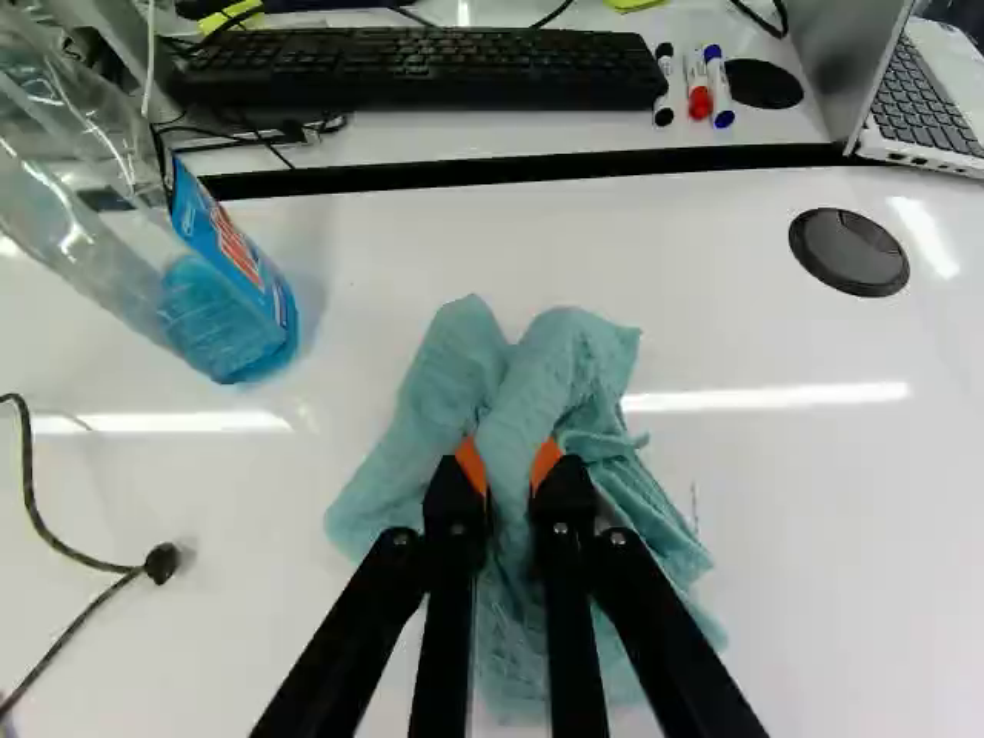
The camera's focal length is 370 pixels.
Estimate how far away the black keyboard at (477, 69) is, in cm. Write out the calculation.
Real size ≈ 42.2 cm
Endpoints: (183, 69), (657, 69)
Size in pixels = 657 − 183 = 474 px
Distance from the camera = focal length × real size ÷ size in pixels = 370 × 42.2 ÷ 474 = 32.9 cm
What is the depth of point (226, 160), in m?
0.312
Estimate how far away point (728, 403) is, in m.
0.225
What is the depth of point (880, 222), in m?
0.289
